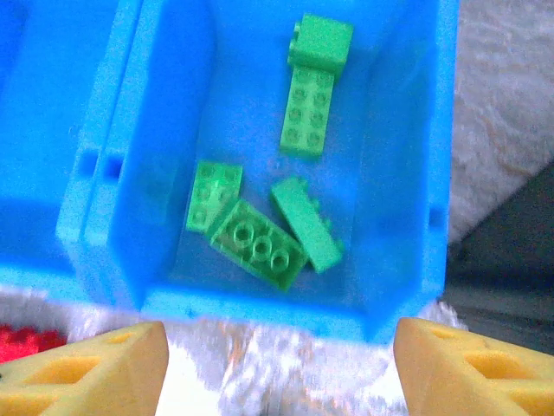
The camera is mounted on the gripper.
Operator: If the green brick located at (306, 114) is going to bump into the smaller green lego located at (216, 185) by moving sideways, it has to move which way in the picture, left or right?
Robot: Left
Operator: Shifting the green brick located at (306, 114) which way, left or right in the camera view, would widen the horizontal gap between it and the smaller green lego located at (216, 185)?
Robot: Right
